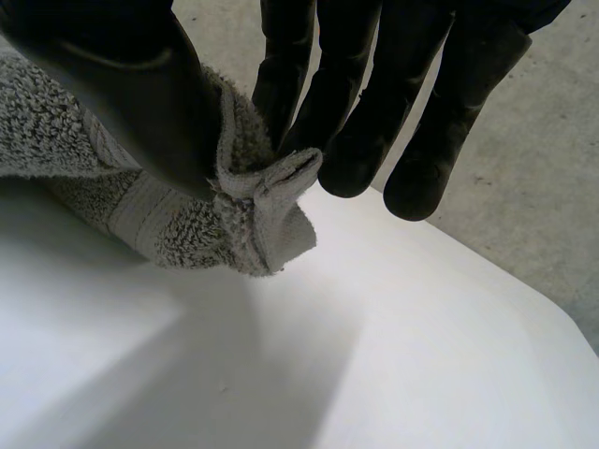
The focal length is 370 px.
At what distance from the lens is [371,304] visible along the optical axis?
1.006ft

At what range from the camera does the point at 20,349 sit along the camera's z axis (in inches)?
5.72

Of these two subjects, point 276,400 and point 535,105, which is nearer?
point 276,400

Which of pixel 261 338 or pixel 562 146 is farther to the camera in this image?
pixel 562 146

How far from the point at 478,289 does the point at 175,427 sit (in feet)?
1.42

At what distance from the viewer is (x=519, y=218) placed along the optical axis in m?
0.61

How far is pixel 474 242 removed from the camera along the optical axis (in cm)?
64.2

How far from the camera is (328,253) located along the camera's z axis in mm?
350

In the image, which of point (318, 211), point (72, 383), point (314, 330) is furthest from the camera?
point (318, 211)

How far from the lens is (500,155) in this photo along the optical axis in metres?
0.60

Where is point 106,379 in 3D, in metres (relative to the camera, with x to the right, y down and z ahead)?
(-0.079, 0.066, 0.152)

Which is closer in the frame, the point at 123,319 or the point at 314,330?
the point at 123,319

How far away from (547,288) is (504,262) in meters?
0.08

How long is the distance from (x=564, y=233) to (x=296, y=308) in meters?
0.55

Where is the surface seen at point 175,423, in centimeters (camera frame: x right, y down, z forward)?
(-5.0, 8.4, 15.1)

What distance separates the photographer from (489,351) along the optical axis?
0.34m

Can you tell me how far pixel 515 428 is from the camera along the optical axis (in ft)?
0.86

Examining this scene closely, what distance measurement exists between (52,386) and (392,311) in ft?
0.82

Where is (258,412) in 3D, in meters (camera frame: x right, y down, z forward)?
(-0.018, 0.091, 0.174)

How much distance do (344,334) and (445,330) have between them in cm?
13.0

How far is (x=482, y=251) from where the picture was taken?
64.1 cm

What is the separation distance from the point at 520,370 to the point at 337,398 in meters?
0.23

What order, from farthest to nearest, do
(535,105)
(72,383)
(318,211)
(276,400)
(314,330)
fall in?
(535,105)
(318,211)
(314,330)
(276,400)
(72,383)
